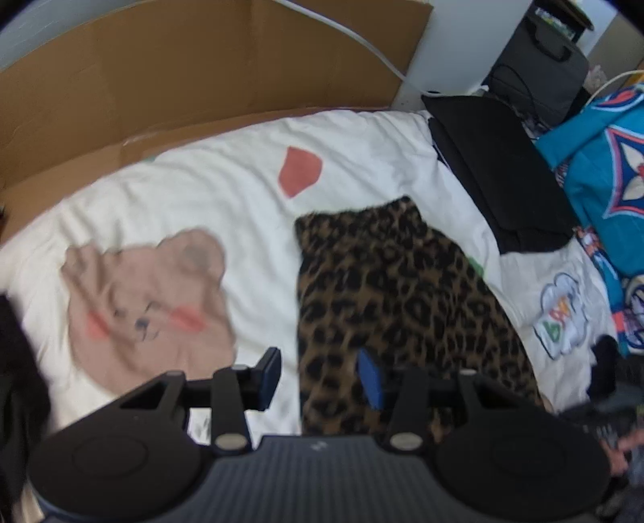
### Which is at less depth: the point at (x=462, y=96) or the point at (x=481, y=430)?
The point at (x=481, y=430).

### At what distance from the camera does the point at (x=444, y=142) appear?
379 millimeters.

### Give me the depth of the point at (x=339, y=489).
46 millimeters.

